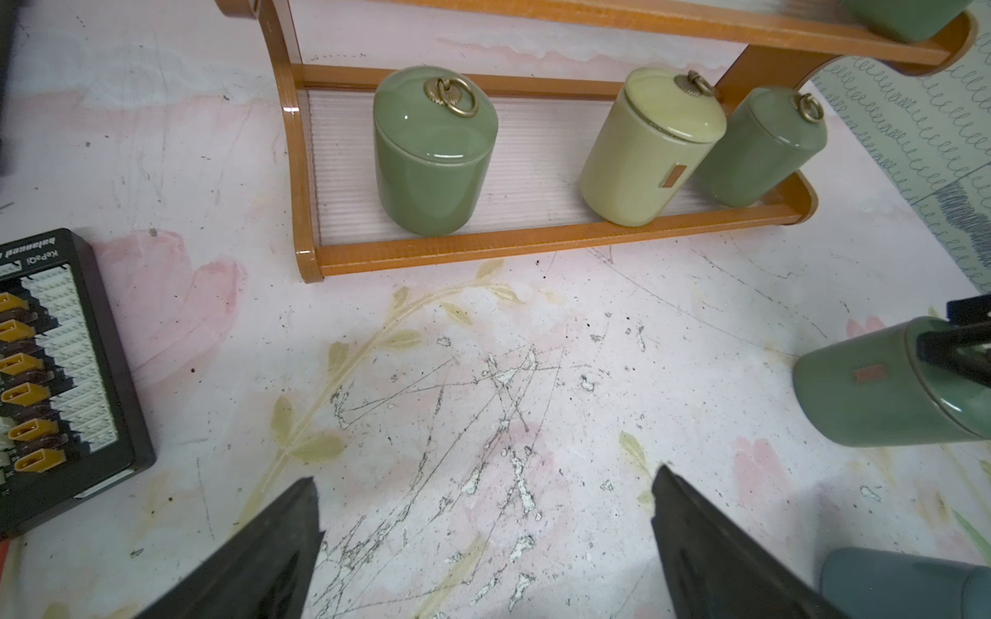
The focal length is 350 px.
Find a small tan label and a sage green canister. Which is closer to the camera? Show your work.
Small tan label: at (872, 372), depth ≈ 25.9 cm
Sage green canister: at (431, 110), depth ≈ 19.1 cm
Compare the depths: 19.1 < 25.9
Closer to the camera: sage green canister
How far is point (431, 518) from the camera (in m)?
0.206
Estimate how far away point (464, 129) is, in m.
0.196
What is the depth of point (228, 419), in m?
0.202
